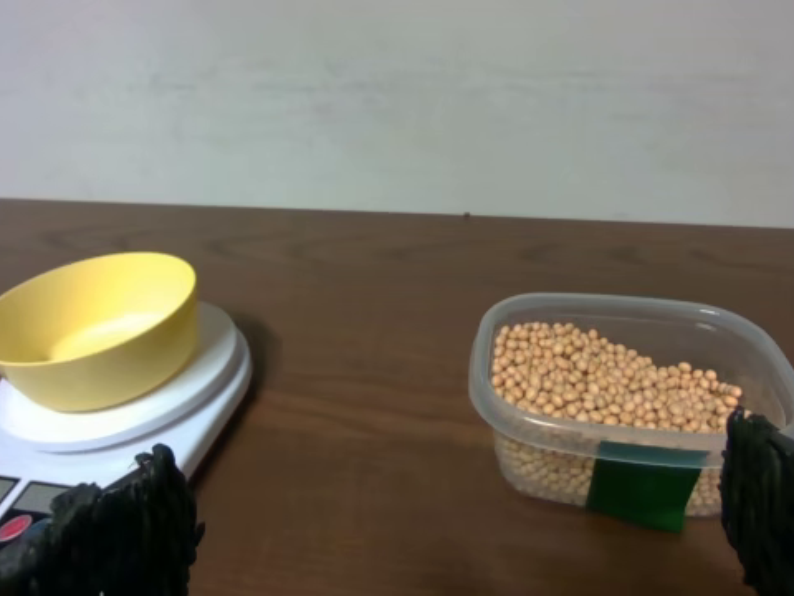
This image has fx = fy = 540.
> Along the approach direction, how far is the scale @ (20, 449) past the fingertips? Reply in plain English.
161 millimetres from the fingertips.
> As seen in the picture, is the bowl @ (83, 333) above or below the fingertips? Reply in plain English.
In the picture, the bowl @ (83, 333) is above the fingertips.
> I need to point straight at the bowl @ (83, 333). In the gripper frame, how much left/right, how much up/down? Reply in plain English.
To line the gripper up with the bowl @ (83, 333) in its own frame, it should move 234 millimetres to the left and 97 millimetres down.
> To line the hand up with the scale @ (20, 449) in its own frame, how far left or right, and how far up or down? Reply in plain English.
It's 234 millimetres to the left and 131 millimetres down.
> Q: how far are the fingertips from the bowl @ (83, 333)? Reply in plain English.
345 millimetres from the fingertips.
